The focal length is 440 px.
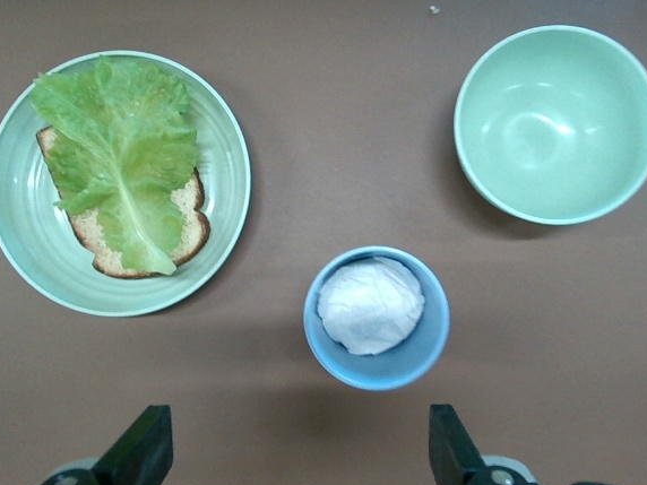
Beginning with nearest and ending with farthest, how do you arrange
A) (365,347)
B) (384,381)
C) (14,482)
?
1. (384,381)
2. (365,347)
3. (14,482)

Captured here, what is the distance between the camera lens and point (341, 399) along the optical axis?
339 millimetres

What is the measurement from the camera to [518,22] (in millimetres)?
350

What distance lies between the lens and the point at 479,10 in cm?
35.2

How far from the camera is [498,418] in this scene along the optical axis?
13.12 inches

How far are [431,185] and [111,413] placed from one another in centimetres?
31.0

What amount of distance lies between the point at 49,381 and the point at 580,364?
41.9 cm

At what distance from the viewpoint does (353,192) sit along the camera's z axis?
0.347 m

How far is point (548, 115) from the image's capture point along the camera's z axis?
1.084 ft

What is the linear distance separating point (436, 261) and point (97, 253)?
25.9 centimetres

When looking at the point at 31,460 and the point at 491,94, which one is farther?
the point at 31,460

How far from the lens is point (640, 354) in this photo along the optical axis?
332 millimetres

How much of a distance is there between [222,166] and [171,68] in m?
0.081

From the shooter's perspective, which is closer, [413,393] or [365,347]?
[365,347]

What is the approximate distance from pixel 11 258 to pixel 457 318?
338 millimetres

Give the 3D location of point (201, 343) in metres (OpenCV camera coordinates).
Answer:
(-0.096, 0.079, 0.345)

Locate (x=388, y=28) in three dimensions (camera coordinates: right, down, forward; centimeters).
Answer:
(5.3, -17.2, 35.3)

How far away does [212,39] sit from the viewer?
359mm

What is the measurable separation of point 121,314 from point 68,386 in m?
0.087

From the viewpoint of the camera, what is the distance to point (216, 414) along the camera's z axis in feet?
1.121

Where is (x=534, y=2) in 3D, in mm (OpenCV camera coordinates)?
(170, -193, 350)

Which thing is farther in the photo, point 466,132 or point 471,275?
point 471,275

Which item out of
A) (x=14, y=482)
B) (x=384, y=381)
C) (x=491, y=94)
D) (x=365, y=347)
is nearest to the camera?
(x=384, y=381)
